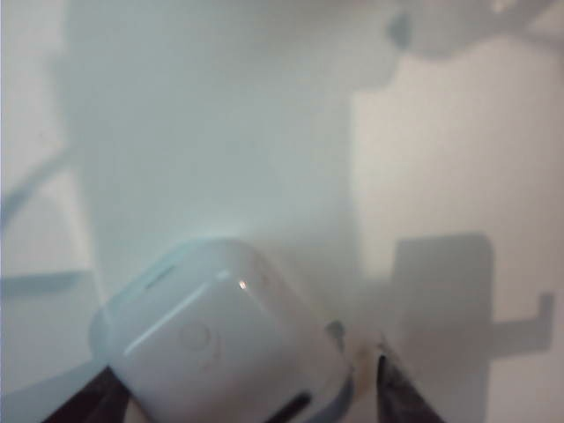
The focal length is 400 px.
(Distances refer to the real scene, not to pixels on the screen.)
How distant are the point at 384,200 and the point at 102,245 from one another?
0.249 ft

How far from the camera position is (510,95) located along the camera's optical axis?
0.380ft

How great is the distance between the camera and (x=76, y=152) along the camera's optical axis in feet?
0.321

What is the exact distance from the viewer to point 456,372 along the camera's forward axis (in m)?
0.124

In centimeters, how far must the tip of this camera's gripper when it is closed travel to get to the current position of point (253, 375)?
0.5

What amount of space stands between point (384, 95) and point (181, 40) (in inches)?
2.15

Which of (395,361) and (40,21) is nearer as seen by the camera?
(40,21)

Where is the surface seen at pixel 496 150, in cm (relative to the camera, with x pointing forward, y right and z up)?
(11.7, 6.0, 1.8)

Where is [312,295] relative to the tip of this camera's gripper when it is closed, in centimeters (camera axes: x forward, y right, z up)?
(1.8, 1.6, 1.4)

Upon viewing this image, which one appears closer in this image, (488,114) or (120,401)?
(120,401)

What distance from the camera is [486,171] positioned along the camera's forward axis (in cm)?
11.8

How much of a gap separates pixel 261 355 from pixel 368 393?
0.152 ft

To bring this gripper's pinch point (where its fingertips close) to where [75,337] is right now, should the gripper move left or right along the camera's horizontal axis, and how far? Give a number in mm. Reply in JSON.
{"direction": "left", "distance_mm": 45}

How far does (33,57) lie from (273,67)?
0.057 metres

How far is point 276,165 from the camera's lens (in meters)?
0.106

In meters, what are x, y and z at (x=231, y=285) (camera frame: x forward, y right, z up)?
(0.090, -0.013, -0.017)

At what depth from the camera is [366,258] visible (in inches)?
4.50

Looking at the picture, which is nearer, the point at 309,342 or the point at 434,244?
the point at 309,342

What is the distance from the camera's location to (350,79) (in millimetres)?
107

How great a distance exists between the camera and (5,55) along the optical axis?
0.304 feet

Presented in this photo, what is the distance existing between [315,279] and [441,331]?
0.043 metres

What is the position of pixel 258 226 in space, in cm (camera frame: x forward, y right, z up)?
(10.8, -0.8, -0.4)

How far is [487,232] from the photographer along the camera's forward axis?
0.120m

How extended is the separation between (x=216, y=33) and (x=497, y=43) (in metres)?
0.078
